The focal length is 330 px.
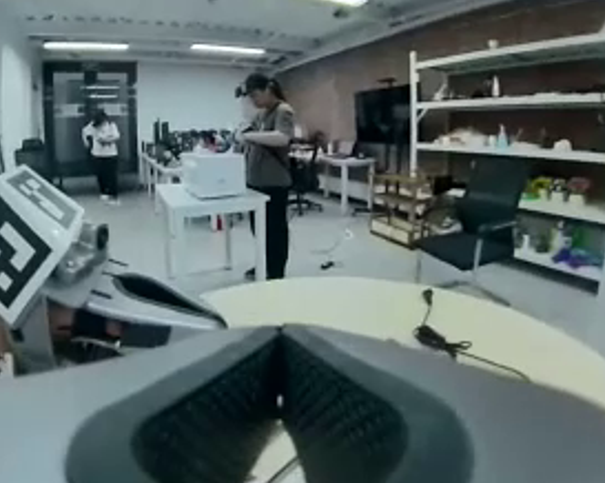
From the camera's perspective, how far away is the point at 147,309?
0.23m

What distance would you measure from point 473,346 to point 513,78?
3.17 metres

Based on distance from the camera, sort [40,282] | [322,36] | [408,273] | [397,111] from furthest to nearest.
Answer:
[322,36], [397,111], [408,273], [40,282]

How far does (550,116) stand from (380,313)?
293.5 centimetres

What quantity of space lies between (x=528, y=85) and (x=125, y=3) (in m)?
4.67

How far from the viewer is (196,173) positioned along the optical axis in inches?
70.99

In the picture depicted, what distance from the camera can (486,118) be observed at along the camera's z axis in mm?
3037

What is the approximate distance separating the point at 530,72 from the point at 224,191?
2.94 m

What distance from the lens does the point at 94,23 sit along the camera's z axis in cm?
355.5

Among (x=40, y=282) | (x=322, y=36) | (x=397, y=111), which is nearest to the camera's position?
(x=40, y=282)

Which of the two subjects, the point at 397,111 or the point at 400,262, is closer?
the point at 400,262

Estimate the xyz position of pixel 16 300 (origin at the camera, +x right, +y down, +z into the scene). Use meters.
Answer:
(-0.165, 0.043, 0.163)

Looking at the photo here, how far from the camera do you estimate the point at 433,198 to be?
3.16 meters

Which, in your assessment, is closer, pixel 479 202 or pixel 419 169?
pixel 479 202

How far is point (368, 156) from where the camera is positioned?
4.44 m

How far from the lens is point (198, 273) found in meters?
2.77

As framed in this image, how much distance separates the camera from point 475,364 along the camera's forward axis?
0.59 m

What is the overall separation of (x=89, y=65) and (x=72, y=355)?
6.47 metres

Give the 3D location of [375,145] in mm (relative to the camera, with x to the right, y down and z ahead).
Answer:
(984, -1246, 4248)

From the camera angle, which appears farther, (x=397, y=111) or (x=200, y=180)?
(x=397, y=111)

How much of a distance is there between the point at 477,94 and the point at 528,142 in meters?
0.70

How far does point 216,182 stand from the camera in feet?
6.14

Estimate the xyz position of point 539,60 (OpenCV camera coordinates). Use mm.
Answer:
(2140, -1465, 2324)
